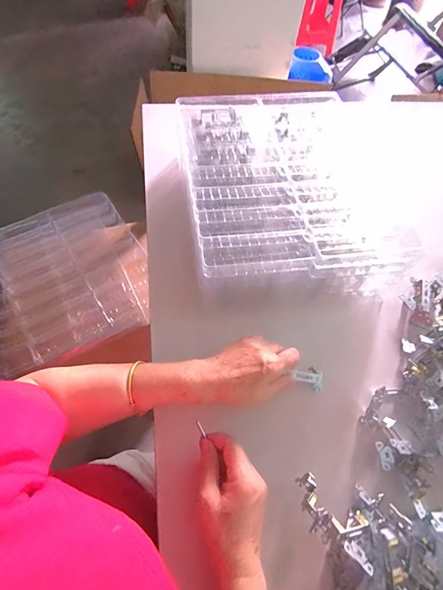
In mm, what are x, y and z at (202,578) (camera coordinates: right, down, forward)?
(-21, 307, 347)

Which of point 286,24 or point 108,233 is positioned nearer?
point 108,233

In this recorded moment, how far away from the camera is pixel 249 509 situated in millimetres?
335

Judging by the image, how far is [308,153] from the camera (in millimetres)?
633

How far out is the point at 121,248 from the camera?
0.908 m

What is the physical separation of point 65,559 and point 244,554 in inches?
7.35

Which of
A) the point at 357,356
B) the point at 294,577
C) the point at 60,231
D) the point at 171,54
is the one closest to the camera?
the point at 294,577

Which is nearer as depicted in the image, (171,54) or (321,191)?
(321,191)

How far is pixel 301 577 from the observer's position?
0.365 m

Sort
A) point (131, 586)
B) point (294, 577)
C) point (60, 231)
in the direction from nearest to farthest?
point (131, 586) → point (294, 577) → point (60, 231)

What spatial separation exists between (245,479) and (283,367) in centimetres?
13.4

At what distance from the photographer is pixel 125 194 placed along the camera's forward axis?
2.334 metres

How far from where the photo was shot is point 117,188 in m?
2.294

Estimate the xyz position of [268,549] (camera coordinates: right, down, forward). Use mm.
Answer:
(56, 301, 380)

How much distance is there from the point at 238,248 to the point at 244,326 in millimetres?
149

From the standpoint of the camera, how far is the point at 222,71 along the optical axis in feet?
5.858

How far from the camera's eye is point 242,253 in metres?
0.486

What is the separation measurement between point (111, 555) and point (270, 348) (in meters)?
0.272

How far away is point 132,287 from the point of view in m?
0.828

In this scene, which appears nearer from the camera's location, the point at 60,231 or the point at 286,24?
the point at 60,231

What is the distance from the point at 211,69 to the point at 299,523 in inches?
81.12

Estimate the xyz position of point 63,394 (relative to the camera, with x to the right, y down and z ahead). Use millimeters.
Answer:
(-183, 116, 373)

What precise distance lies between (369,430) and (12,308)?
0.801m
